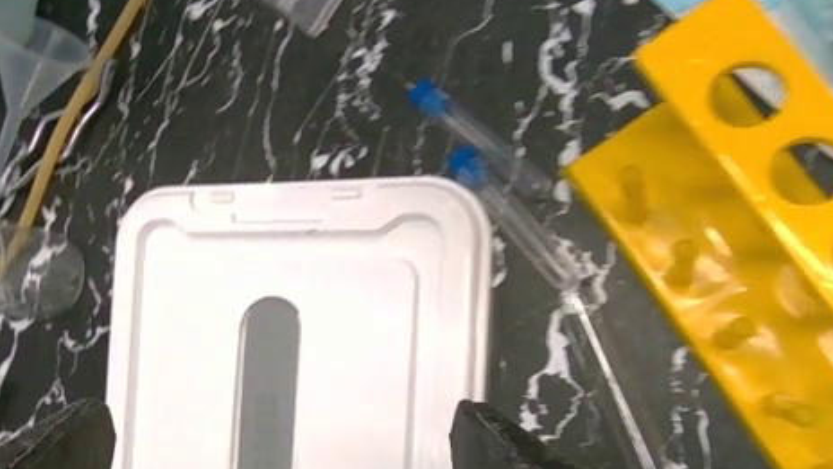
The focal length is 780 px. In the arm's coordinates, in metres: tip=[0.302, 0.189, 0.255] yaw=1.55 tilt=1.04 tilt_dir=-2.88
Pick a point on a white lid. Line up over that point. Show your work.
White lid: at (302, 322)
Going straight down, the gripper lands at: (518, 409)
Offset right in the image: about -0.103 m
Offset up in the image: about 0.046 m
Image right, in the arm's axes = (cos(yaw), sin(yaw)) = (cos(1.55), sin(1.55)) = (0.021, 1.000)
Image up, in the arm's axes = (-sin(yaw), cos(yaw)) = (-1.000, 0.021)
Move = offset right * image right + offset up * image up = -0.103 * (0.021, 1.000) + 0.046 * (-1.000, 0.021) = (-0.048, -0.102) m
Target = tip + move = (0.302, 0.189) + (-0.048, -0.102) = (0.254, 0.087) m
Distance to move = sqrt((-0.048)^2 + (-0.102)^2) = 0.113 m
Lined up already (within 0.02 m)? 0.113 >= 0.02, so no
